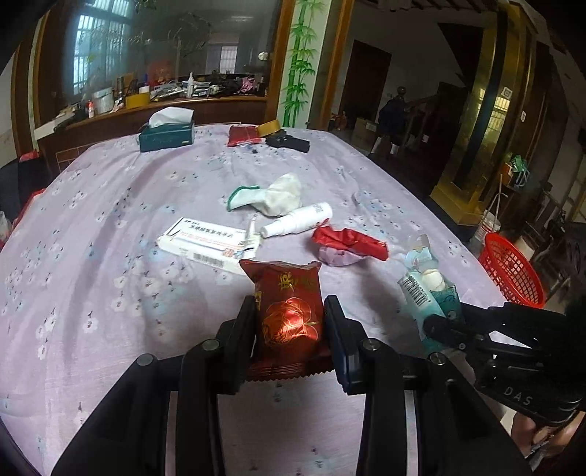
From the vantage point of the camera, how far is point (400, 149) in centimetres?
278.5

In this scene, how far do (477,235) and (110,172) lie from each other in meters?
2.684

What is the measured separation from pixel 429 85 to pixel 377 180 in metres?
4.949

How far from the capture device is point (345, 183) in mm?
424

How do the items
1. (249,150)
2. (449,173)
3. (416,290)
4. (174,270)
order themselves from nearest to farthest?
(416,290) < (174,270) < (249,150) < (449,173)

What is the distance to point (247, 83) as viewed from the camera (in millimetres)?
759

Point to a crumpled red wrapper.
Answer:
(352, 244)

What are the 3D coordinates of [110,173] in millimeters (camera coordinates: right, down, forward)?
(-395, -151, 352)

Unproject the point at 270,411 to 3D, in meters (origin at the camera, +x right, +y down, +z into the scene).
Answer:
(-0.016, 0.124, 0.131)

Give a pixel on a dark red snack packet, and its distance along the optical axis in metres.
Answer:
(288,311), 0.101 metres

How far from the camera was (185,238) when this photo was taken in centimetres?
23.6

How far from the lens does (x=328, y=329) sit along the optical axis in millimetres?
98

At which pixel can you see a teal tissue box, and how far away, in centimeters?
(167, 136), 44.4 centimeters

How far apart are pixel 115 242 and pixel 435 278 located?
351 millimetres

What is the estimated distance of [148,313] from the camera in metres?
0.170

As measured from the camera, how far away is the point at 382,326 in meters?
0.199

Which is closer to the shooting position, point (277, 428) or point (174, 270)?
point (277, 428)

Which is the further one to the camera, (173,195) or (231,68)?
(231,68)

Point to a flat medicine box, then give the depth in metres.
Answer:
(205, 242), 0.235 metres

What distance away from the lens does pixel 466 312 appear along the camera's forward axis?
13.6 centimetres

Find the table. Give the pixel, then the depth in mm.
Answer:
(110, 205), 275 mm

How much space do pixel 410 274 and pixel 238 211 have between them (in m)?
0.233

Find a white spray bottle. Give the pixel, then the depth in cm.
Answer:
[299, 220], 27.5 cm
